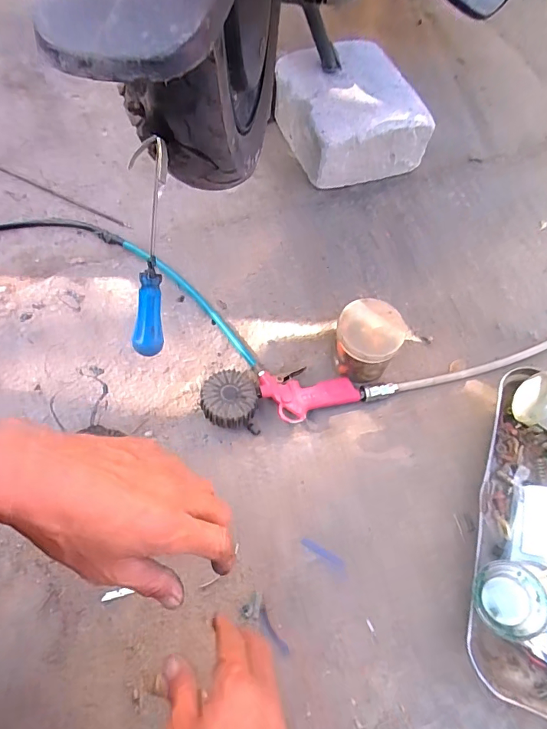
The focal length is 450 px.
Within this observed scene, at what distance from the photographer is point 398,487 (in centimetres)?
54.1

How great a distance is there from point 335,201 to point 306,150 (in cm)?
9.3

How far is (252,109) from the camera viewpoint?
0.469m

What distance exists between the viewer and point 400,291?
2.175 feet

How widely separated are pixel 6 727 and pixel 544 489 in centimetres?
59.0

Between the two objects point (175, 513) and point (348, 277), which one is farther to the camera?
point (348, 277)

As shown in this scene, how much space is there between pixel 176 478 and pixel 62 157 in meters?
0.669

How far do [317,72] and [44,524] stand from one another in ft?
2.555

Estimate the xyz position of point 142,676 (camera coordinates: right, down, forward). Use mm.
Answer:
(-130, 309, 445)

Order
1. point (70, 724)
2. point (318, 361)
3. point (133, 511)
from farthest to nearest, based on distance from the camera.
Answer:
point (318, 361) > point (70, 724) > point (133, 511)

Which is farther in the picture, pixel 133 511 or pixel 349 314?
pixel 349 314

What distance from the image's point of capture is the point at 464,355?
62.8 cm

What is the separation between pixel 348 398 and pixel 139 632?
0.349 m

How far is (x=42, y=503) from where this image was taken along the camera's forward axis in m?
0.249

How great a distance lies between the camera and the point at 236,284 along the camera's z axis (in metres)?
0.653

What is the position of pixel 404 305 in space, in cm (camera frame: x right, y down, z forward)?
(18.9, -8.6, 65.1)

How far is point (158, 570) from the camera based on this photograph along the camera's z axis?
0.971 feet

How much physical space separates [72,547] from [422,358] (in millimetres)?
500

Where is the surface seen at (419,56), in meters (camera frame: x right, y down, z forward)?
(0.373, -0.788, 1.148)

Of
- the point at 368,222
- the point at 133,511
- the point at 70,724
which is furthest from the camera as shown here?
the point at 368,222

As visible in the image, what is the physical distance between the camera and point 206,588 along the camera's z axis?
48.6 centimetres

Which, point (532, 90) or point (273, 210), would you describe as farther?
point (532, 90)

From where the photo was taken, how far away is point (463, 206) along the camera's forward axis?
29.53 inches
